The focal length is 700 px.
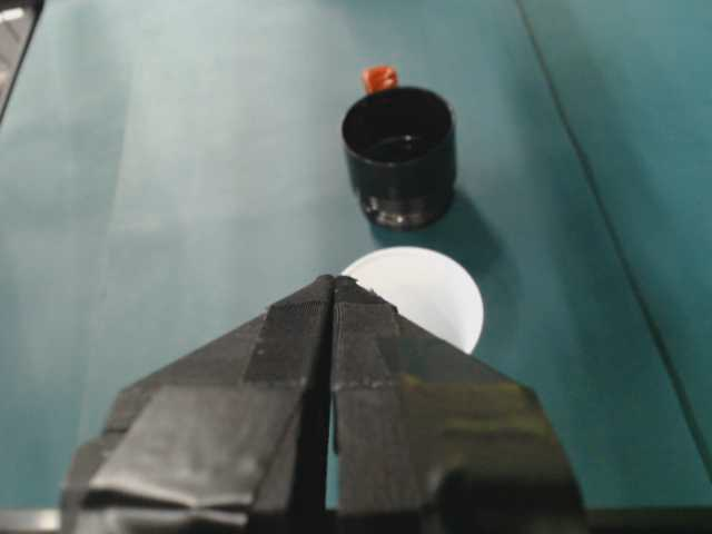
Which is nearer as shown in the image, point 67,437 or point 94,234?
point 67,437

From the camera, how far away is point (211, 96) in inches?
23.31

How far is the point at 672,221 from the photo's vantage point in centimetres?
44.0

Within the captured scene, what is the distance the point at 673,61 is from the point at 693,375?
0.28 m

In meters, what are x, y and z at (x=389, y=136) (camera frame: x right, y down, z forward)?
(0.014, -0.116, 0.492)

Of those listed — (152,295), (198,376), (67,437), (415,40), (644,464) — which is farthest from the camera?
(415,40)

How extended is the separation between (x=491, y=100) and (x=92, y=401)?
0.36 metres

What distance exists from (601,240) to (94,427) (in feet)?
1.08

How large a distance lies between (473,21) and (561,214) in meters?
0.24

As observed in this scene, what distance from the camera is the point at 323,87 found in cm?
57.6

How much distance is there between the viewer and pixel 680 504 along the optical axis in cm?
33.5

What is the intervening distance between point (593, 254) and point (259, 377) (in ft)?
1.29

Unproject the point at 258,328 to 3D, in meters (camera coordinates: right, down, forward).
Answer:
(-0.014, 0.004, 0.088)

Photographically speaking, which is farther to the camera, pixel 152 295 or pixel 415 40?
pixel 415 40

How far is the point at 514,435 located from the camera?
0.06m

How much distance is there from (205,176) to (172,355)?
0.16 metres

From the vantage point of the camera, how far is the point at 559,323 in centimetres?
40.7

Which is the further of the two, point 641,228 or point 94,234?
point 94,234

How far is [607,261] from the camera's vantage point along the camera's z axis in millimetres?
428

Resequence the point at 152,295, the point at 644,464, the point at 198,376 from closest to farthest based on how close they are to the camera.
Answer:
the point at 198,376 → the point at 644,464 → the point at 152,295

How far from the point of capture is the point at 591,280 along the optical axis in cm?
42.1

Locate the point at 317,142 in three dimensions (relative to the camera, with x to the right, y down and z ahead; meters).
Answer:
(-0.040, -0.120, 0.534)

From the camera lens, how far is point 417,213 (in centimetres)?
45.0
